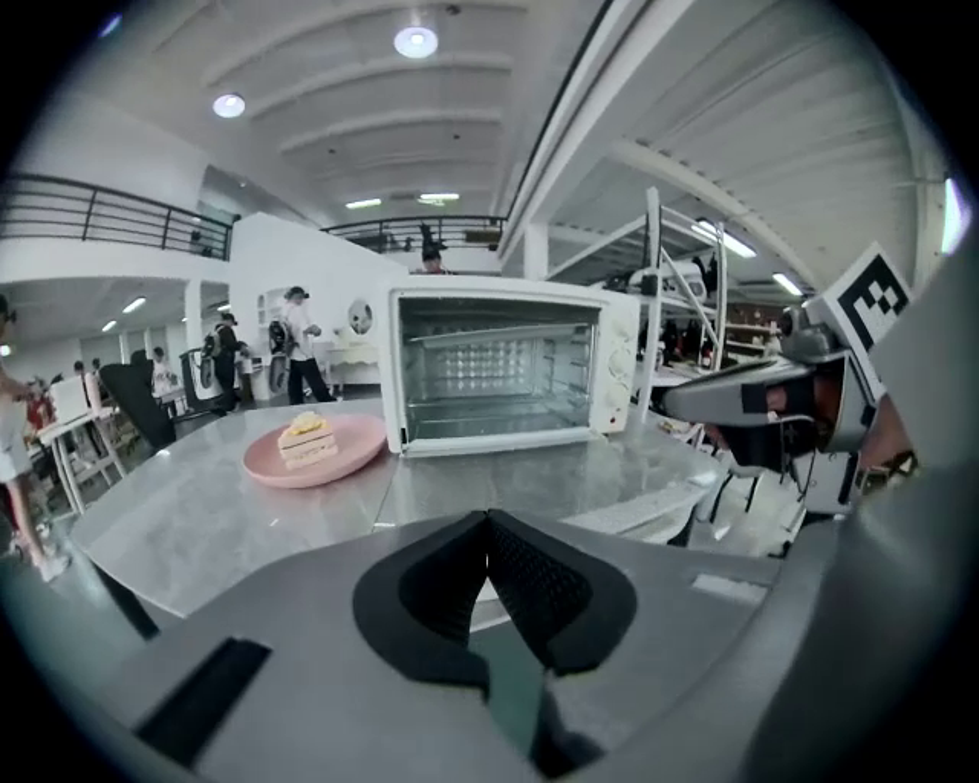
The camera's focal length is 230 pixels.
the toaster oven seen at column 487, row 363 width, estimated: 10 inches
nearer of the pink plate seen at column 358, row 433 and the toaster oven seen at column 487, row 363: the pink plate
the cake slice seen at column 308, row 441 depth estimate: 12 inches
